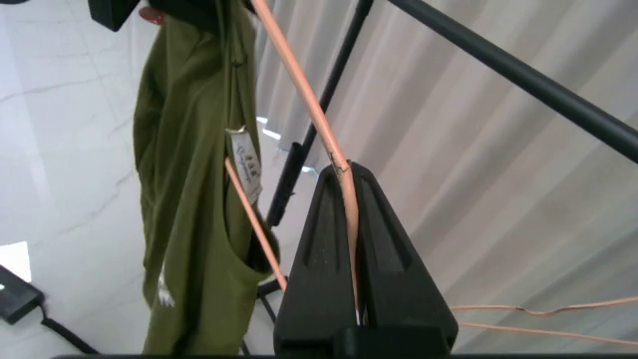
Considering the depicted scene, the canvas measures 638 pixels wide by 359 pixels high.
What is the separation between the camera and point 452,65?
3.822 feet

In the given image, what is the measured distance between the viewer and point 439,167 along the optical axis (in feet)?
4.193

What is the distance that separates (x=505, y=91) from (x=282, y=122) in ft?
4.051

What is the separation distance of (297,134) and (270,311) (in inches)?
39.80

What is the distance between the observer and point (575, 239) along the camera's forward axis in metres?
0.955

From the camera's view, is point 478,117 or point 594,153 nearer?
point 594,153

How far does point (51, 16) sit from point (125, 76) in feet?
2.416

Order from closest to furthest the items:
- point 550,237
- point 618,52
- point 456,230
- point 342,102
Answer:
1. point 618,52
2. point 550,237
3. point 456,230
4. point 342,102

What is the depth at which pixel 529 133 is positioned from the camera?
1.006 m

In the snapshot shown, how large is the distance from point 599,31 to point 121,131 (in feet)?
6.176

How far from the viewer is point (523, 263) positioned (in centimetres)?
109.8

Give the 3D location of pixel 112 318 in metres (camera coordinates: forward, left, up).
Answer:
(1.013, 0.648, -0.439)

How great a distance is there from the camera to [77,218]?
3.918ft

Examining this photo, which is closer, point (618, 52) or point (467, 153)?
point (618, 52)

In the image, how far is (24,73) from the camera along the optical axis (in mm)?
1607

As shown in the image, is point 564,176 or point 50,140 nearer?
point 564,176

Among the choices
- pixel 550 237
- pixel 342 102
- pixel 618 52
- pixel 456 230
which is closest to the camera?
pixel 618 52

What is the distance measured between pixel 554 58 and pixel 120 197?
5.316 feet

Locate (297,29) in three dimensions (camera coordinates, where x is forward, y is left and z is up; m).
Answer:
(1.702, 0.102, 0.795)

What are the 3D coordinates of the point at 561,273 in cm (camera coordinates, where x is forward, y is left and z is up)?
(97.6, -74.9, -28.7)

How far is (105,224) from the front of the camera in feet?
4.016

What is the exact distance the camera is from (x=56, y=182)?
126.2 cm

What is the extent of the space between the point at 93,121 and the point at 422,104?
1.542 m
